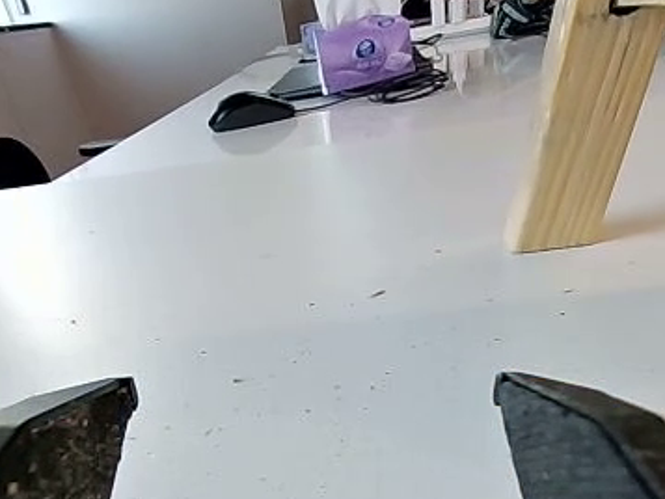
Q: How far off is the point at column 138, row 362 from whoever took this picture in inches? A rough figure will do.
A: 9
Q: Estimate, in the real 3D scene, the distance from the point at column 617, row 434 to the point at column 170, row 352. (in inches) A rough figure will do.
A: 8
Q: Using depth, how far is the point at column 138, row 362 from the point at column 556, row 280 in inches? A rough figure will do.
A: 8
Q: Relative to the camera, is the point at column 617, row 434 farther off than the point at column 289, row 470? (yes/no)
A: No
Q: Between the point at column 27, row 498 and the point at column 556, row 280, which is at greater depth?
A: point at column 556, row 280
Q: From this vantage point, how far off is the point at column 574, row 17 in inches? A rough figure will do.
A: 9
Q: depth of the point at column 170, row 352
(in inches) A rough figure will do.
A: 10
